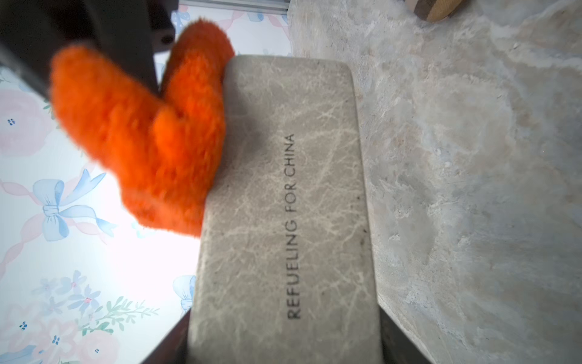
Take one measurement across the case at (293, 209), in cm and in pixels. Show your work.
Real size ≈ 6.2 cm
Opposite edges: (205, 209), (366, 209)
Size in the image = 366 - 205 = 161 px
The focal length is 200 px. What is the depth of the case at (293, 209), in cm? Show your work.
Depth = focal length * real size / size in the image = 200 * 6.2 / 161 = 7.7 cm
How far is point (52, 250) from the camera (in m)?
0.51
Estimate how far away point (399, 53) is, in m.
0.26
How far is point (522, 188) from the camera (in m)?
0.16
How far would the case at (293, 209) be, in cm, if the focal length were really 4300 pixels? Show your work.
Depth = focal length * real size / size in the image = 4300 * 6.2 / 161 = 165.6 cm
